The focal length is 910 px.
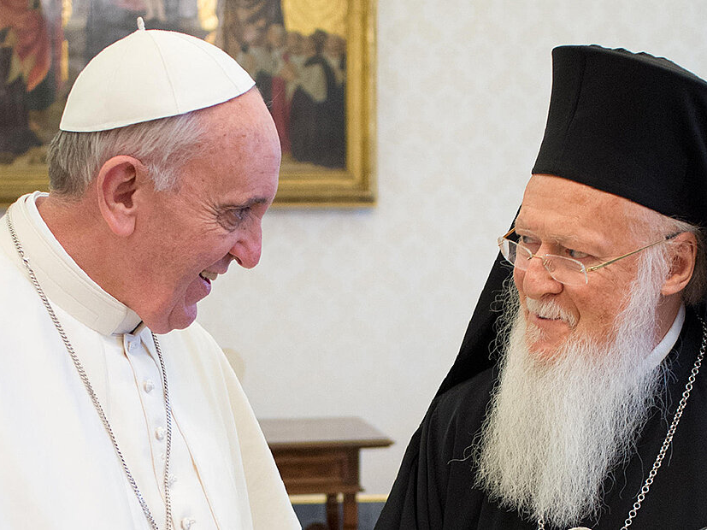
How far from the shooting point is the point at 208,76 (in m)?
1.65

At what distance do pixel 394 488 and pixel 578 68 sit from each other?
106 cm

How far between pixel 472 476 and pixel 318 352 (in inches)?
137

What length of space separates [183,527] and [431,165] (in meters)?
4.11

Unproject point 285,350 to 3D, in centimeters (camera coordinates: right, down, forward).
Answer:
(-41, 52, 553)

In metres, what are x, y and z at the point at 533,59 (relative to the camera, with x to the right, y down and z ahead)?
(1.11, -1.26, 5.63)

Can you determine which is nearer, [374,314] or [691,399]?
[691,399]

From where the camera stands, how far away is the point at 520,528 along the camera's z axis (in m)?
2.02

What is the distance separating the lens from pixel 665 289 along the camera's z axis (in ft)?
6.58

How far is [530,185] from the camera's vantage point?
2.05 meters

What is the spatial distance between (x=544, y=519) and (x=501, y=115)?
3.95 meters

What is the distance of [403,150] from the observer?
5.56 meters

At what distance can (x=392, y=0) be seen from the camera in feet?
18.1

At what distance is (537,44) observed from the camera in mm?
5626

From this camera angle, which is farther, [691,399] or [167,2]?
[167,2]

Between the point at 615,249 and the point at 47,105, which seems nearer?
the point at 615,249

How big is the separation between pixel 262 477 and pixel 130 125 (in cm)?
94

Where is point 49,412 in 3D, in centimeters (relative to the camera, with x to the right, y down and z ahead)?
(-53, 25, 156)

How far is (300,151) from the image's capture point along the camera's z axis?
542 centimetres

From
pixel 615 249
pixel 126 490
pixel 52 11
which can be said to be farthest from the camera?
pixel 52 11

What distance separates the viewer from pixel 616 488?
2001 millimetres

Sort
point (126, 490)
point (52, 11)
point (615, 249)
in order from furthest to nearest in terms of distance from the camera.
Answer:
point (52, 11) → point (615, 249) → point (126, 490)

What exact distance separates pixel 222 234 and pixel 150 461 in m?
0.47
